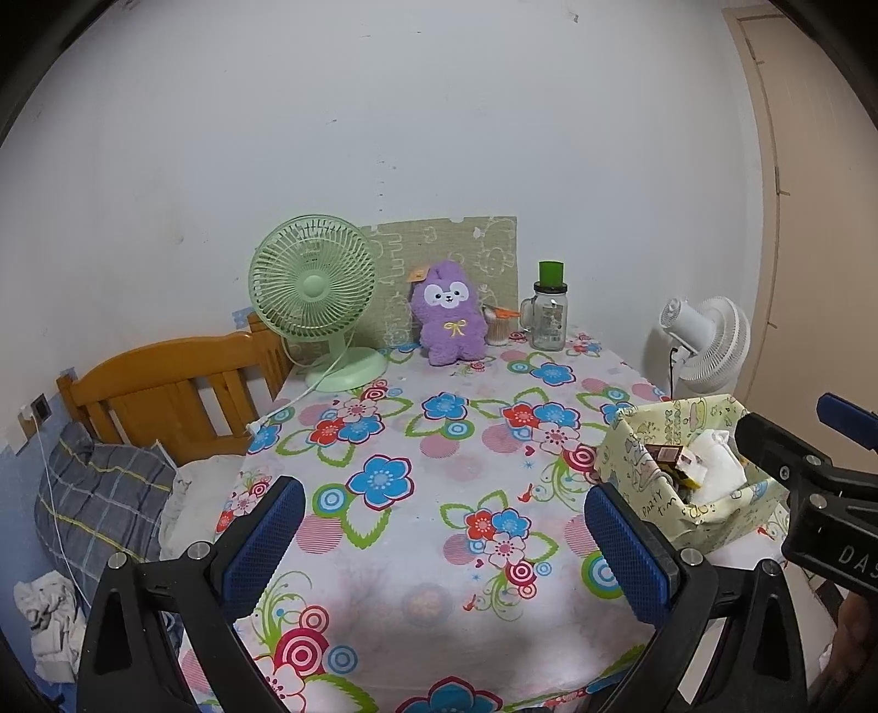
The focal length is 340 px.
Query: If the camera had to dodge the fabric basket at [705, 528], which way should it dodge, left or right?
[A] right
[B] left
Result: B
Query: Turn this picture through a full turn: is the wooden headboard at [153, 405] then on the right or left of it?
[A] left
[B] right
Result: A
